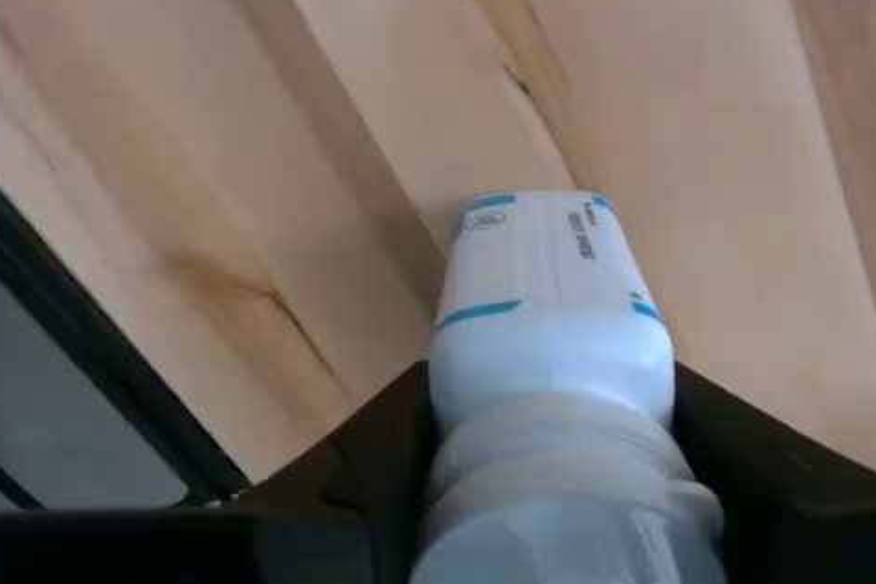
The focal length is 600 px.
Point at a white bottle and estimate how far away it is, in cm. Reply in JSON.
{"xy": [550, 318], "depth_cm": 8.1}
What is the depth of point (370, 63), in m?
0.12
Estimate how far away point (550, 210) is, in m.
0.12
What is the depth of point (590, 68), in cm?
12.2
